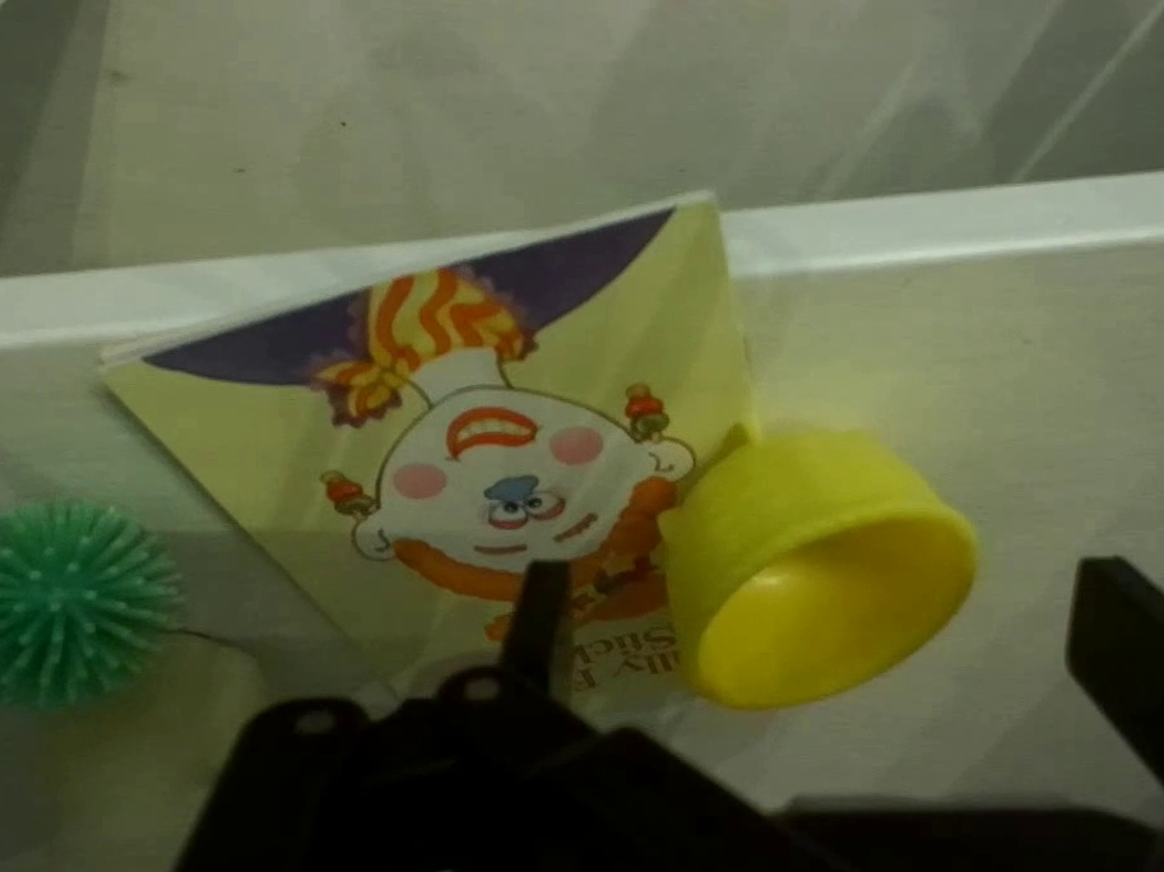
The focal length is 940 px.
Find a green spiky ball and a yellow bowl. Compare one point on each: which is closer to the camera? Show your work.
Green spiky ball: pixel (58, 599), depth: about 16.3 cm
Yellow bowl: pixel (819, 569), depth: about 18.4 cm
Comparison: 16.3 < 18.4
Closer to the camera: green spiky ball
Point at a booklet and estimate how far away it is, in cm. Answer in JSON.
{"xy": [492, 446], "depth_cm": 17.7}
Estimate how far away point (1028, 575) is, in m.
0.238
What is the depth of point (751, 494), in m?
0.168
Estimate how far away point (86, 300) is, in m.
0.157
